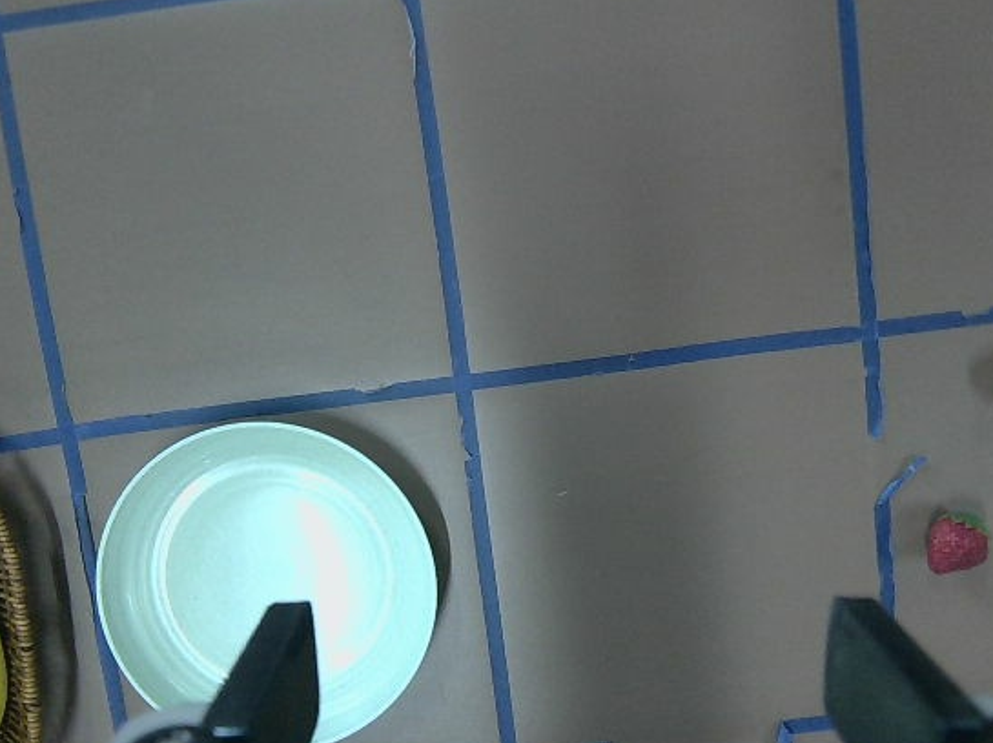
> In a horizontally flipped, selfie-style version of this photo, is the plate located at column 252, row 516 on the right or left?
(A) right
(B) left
(A) right
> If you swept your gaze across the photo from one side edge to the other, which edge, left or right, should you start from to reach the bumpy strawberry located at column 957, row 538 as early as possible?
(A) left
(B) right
(B) right
